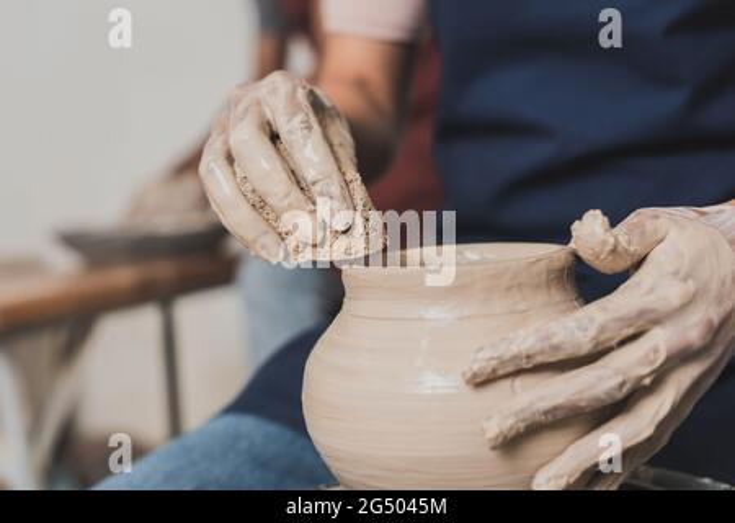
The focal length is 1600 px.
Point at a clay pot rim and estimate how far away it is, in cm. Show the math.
Position in the image: (474, 263)
Edges: (343, 268), (570, 247)
Apparent span = √((570 - 343)² + (268 - 247)²) = 228 px
Real span ≈ 13.9 cm
Depth = focal length · real span / apparent span = 1600 · 13.9 / 228 = 97.5 cm
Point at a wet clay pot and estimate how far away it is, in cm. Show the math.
Position in the image: (422, 365)
Edges: (334, 469), (565, 247)
Apparent span = √((565 - 334)² + (469 - 247)²) = 320 px
Real span ≈ 19.0 cm
Depth = focal length · real span / apparent span = 1600 · 19.0 / 320 = 95.0 cm
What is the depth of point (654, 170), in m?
1.19
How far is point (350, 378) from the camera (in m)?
0.96
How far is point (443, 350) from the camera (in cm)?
93.7
